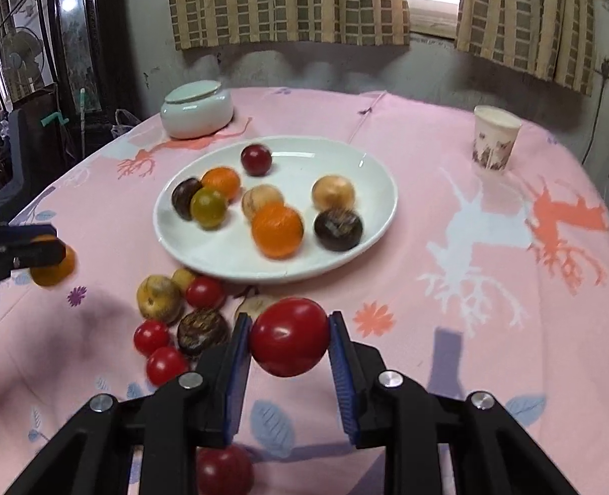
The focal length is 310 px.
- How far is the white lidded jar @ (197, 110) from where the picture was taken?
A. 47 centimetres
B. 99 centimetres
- A.
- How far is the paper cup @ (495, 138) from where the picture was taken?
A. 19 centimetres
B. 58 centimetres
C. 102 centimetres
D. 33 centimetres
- D.
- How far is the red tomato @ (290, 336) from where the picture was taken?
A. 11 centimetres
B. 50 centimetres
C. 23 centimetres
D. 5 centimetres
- A.
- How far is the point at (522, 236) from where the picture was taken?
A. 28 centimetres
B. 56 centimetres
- A.
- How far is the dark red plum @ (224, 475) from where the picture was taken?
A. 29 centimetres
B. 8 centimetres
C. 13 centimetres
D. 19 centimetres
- C.
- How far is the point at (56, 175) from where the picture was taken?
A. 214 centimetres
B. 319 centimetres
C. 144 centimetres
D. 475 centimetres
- C.
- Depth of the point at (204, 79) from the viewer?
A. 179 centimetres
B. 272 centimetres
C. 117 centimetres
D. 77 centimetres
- C.
